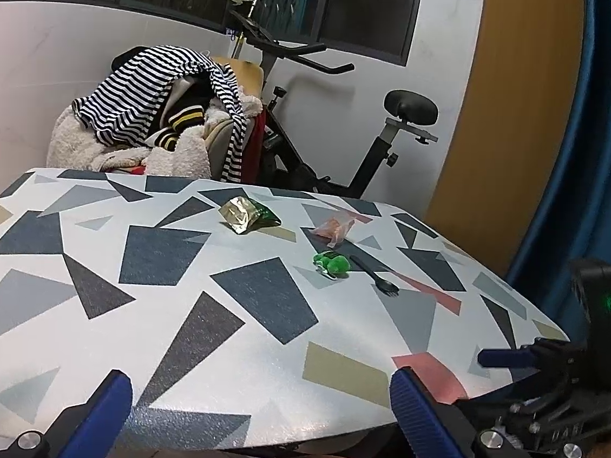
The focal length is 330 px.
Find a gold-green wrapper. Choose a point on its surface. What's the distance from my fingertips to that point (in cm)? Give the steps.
Where the fingertips would meet: pixel (258, 363), depth ≈ 13.1 cm
Gold-green wrapper: pixel (244, 214), depth ≈ 49.5 cm
Forward = object depth - fingertip depth = 49.5 - 13.1 = 36.4 cm
Right of the fingertips ≈ -2.1 cm
Down from the fingertips ≈ -12.9 cm
Distance = sqrt(forward^2 + right^2 + down^2) = sqrt(36.4^2 + (-2.1)^2 + (-12.9)^2) = 38.7 cm
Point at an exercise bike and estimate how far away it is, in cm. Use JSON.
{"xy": [370, 163], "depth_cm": 112.3}
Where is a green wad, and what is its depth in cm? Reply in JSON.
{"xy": [331, 263], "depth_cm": 42.5}
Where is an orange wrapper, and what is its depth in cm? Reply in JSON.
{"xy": [334, 227], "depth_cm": 52.3}
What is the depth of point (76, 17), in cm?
73.5
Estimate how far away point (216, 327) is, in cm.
30.7
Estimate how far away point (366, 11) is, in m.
1.155
